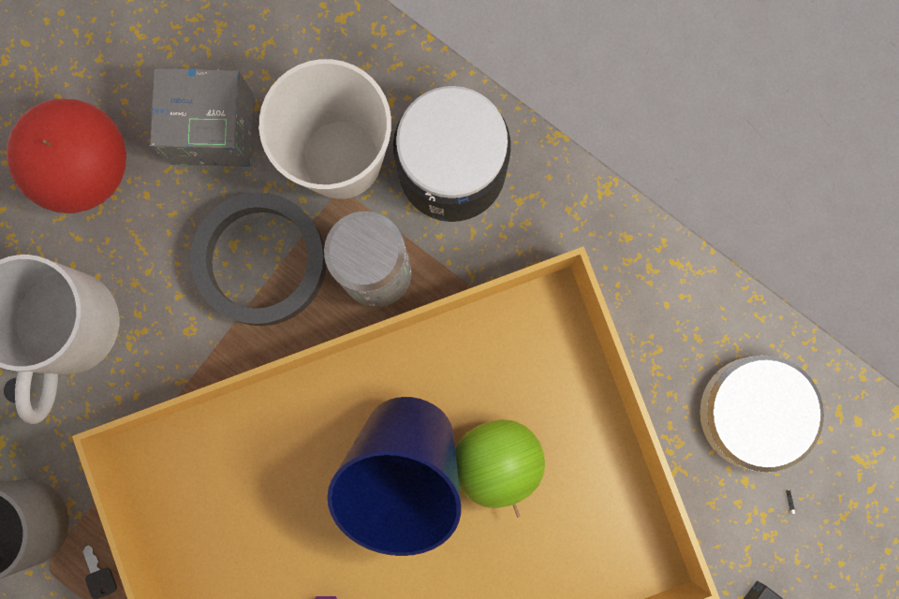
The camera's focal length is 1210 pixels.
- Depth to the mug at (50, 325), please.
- 91cm
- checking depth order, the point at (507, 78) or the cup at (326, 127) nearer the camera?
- the cup at (326, 127)
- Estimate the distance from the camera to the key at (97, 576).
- 90cm
